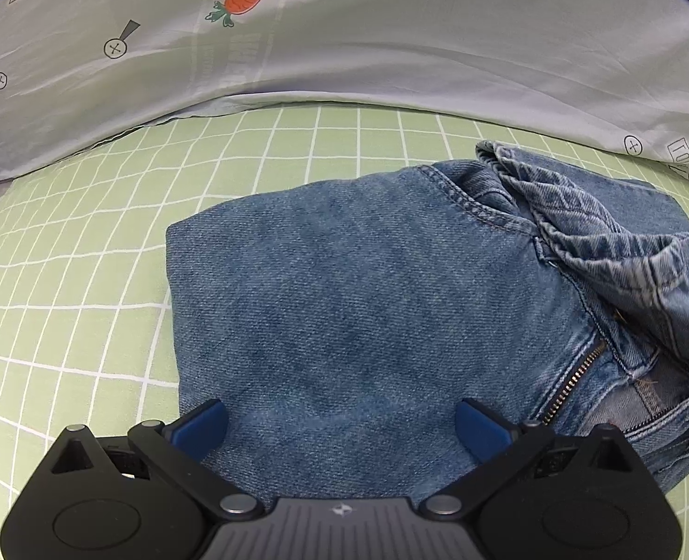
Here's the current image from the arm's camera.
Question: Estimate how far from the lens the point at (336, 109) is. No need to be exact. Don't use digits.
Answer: twelve inches

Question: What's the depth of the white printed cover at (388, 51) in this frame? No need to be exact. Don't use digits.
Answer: eleven inches

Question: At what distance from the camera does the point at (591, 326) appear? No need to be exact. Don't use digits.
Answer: five inches

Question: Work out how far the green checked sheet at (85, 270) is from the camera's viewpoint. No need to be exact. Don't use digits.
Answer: eight inches

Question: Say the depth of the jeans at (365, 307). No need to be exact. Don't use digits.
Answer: five inches

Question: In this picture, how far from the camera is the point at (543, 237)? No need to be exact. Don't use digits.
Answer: six inches

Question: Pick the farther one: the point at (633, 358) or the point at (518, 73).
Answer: the point at (518, 73)

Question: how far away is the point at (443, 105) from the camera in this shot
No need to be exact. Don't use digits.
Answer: twelve inches

